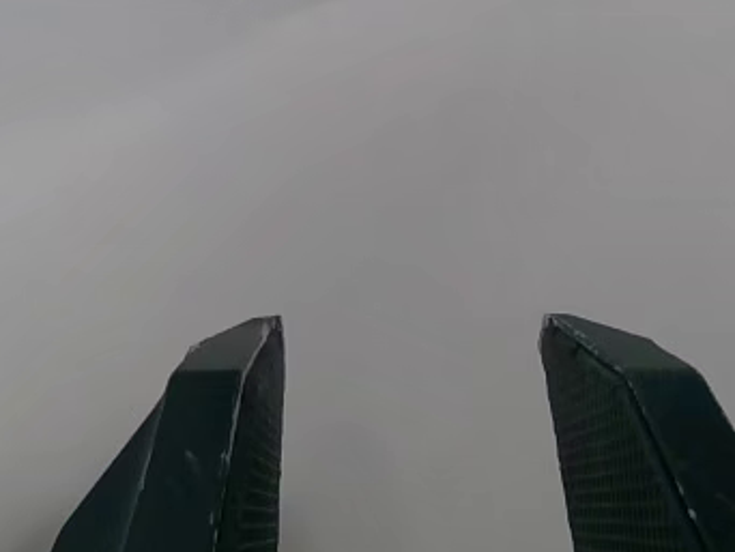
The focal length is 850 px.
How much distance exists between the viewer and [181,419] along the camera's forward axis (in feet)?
0.243

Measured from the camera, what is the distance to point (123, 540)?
0.064m

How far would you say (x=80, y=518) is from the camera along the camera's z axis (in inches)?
2.69

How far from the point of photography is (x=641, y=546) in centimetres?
7.3

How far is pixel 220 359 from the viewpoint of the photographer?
83mm

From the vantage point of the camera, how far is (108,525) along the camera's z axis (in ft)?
0.219

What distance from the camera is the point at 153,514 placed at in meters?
0.066

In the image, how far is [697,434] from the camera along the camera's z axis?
0.237 feet

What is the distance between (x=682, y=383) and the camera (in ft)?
0.256
